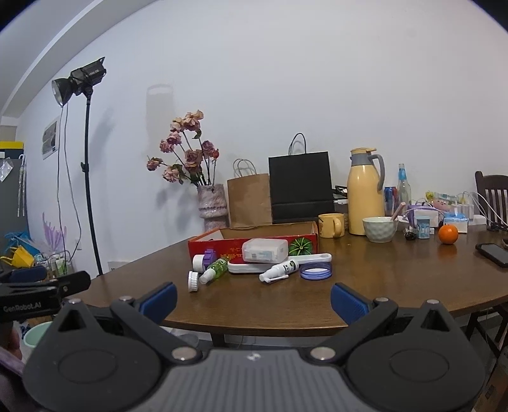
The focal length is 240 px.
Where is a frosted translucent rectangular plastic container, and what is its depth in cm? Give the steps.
Position in the image: (265, 251)
Endpoints: (242, 249), (287, 252)
Size in the image = sqrt((287 - 242)^2 + (252 - 249)^2) = 45 px
Actual size: about 9.7 cm
Depth = focal length * actual size / size in the image = 240 * 9.7 / 45 = 51.7 cm
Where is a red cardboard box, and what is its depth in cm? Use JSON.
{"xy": [226, 242], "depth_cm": 57.6}
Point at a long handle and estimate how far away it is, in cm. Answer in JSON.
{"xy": [373, 156], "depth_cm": 73.0}
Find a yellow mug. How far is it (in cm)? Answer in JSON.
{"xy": [330, 222], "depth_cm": 79.4}
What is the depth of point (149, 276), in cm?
55.6
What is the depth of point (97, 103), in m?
1.274
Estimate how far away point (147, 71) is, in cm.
114.0
